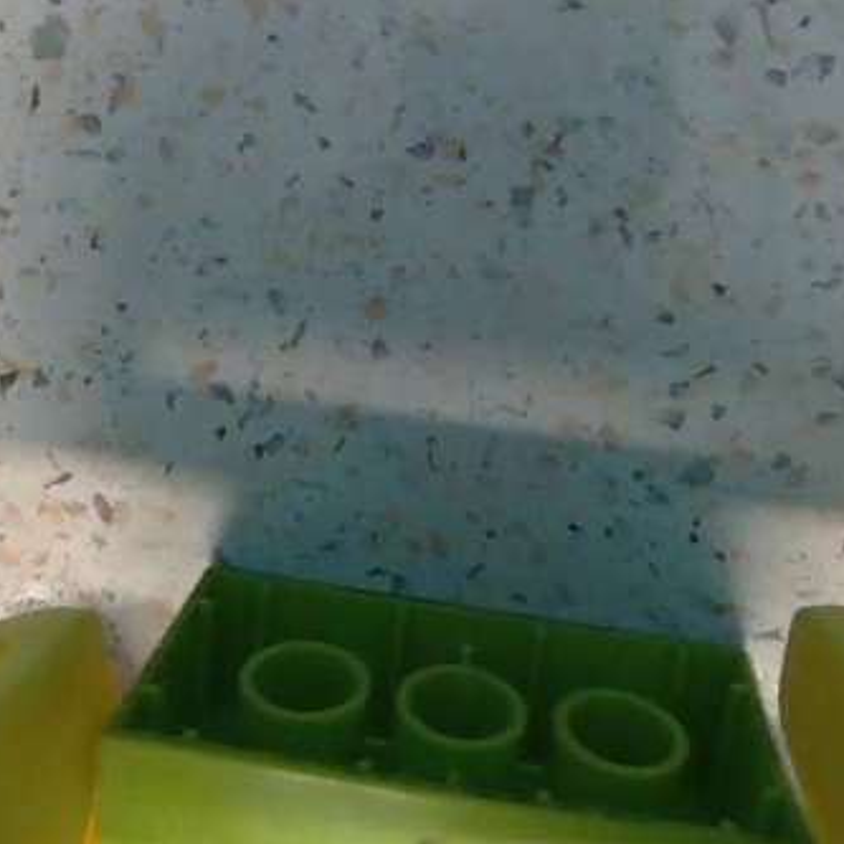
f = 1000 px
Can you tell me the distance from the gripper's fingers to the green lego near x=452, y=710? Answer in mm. 7
